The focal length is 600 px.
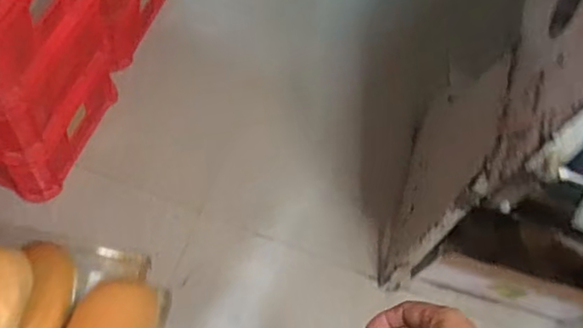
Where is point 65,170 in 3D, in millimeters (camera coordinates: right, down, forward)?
(-491, 14, 1284)

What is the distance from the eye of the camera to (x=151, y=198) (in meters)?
1.318

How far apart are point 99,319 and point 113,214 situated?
67.4 cm

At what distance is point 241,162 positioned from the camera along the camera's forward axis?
4.473 ft

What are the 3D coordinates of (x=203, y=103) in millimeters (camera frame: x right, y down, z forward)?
(-214, -147, 1448)

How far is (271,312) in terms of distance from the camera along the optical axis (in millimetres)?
1227

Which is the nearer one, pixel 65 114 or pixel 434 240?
pixel 434 240

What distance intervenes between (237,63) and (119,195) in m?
0.440

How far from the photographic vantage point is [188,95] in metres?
1.460

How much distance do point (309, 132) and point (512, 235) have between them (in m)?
0.482

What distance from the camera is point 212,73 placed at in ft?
4.876

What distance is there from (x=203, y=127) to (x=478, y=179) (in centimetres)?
73.3

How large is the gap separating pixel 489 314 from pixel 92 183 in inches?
35.12

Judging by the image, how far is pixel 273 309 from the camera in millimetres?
1228

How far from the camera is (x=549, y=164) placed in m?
0.621

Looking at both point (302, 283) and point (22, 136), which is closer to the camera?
point (22, 136)

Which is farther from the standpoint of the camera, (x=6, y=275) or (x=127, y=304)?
(x=127, y=304)

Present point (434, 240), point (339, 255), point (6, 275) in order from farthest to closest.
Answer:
point (339, 255) > point (434, 240) > point (6, 275)

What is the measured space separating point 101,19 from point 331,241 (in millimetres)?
663

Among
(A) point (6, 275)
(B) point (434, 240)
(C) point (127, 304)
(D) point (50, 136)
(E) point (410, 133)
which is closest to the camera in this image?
(A) point (6, 275)

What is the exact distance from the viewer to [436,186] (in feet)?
3.609

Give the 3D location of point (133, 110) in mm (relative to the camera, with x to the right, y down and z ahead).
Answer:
(-380, -130, 1429)

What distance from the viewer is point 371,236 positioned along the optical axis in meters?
1.346
